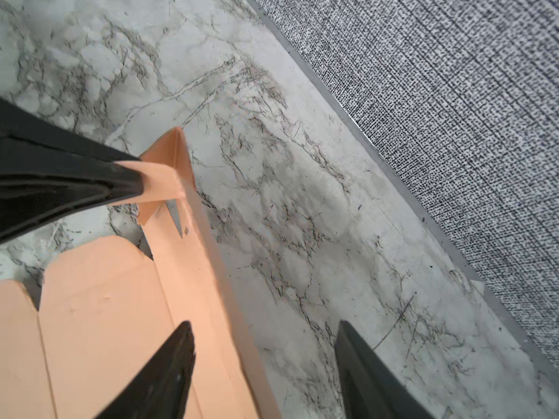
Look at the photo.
Give the depth of the paper box at (104, 308) relative to the camera. A rough figure will do.
About 213 mm.
Give the depth of the spot at (469, 143) relative to the camera. A rough figure will do.
About 287 mm.
Give the depth of the spot at (63, 112) relative to the camera. A rough figure will do.
About 253 mm.
